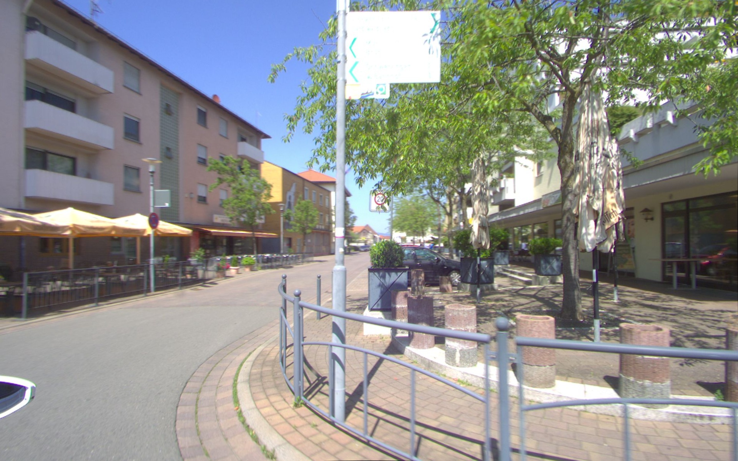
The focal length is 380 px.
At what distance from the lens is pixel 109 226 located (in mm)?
11822

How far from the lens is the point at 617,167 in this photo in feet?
16.1

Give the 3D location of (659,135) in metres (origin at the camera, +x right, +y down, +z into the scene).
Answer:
(9.15, -3.11, 11.92)

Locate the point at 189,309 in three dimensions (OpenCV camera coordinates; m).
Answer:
(-4.45, 1.72, 9.36)

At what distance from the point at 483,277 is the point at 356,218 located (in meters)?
51.8

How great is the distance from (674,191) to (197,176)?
27.4m

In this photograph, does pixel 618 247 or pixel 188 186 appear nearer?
pixel 618 247

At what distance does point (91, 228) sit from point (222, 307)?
5112 millimetres

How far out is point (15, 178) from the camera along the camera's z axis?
15.6 m

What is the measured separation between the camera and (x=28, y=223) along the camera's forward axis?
30.3 ft

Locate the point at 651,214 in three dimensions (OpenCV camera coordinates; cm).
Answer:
(920, -72, 1230)

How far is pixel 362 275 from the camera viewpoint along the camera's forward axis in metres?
19.5

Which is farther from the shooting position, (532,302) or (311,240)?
(311,240)

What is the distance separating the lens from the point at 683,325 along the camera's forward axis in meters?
6.02

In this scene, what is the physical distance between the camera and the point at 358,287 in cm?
1458

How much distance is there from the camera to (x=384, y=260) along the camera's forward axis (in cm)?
638

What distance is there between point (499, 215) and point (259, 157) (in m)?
22.9

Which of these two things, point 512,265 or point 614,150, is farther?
point 512,265

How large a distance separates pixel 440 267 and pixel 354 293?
11.3 ft

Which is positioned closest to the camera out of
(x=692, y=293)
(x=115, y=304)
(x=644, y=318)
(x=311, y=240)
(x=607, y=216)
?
(x=607, y=216)

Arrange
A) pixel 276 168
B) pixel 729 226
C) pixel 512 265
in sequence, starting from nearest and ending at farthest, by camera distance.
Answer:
pixel 729 226 < pixel 512 265 < pixel 276 168

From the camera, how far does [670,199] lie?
11.5 m

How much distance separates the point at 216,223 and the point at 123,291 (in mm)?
17472
